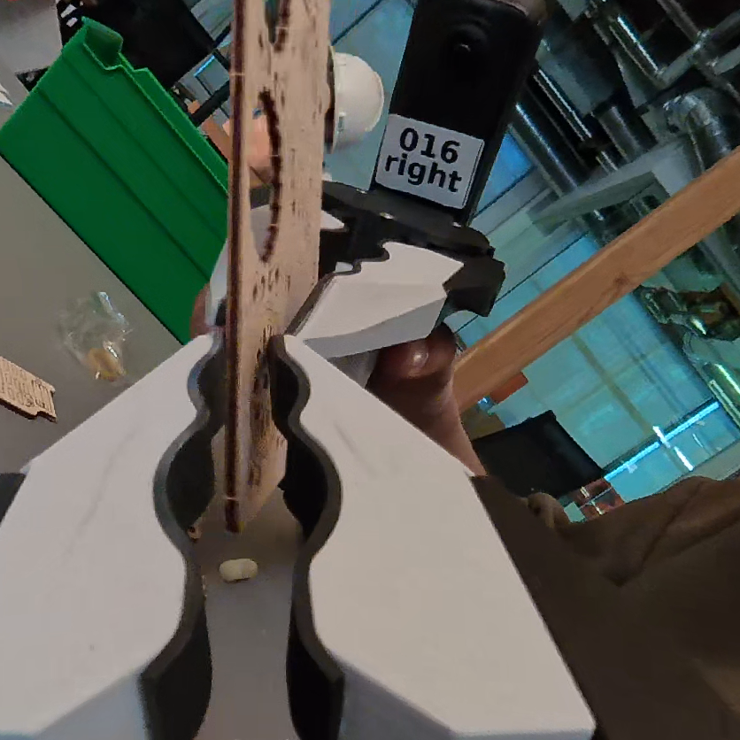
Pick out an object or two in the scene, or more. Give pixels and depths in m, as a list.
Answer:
- green bin (110, 188): 0.473 m
- plastic bag (96, 335): 0.364 m

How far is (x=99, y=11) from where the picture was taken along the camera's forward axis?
303.4 centimetres

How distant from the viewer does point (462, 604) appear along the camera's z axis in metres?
0.08

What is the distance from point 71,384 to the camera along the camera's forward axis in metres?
0.32

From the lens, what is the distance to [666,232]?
114.63 inches

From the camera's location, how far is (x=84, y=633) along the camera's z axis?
0.223ft

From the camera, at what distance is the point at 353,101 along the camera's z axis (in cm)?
177.0

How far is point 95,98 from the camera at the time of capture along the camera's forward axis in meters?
0.45

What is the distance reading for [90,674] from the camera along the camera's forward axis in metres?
0.06
